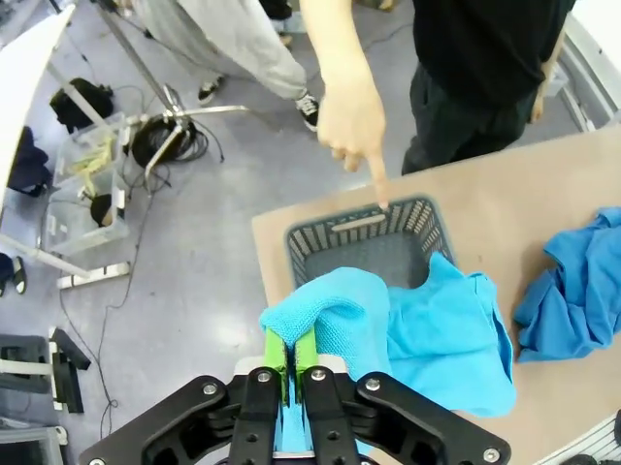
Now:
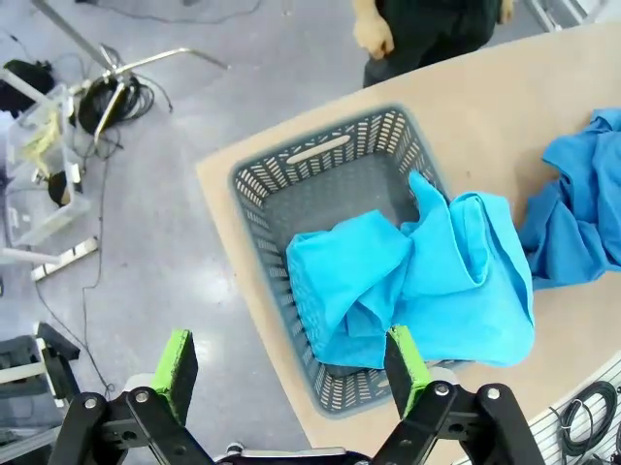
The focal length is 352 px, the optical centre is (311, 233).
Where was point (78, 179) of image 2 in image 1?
[122, 205]
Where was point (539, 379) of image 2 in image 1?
[521, 442]
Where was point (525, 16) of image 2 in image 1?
[560, 111]
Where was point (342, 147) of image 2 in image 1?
[377, 224]
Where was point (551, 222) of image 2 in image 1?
[544, 303]
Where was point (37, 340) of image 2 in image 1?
[50, 343]
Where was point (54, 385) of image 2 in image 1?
[57, 388]
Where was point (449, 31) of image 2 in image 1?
[484, 128]
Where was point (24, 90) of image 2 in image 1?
[85, 109]
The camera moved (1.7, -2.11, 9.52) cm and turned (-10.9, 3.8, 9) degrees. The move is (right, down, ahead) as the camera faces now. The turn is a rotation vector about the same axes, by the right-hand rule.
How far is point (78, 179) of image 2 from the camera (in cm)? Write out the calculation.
Same point in image 1: (122, 205)
Lens distortion: too large to triangulate
Estimated depth ≈ 140.9 cm
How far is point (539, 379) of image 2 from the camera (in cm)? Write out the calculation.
Same point in image 1: (521, 442)
Lens distortion: too large to triangulate
Estimated depth ≈ 43.8 cm
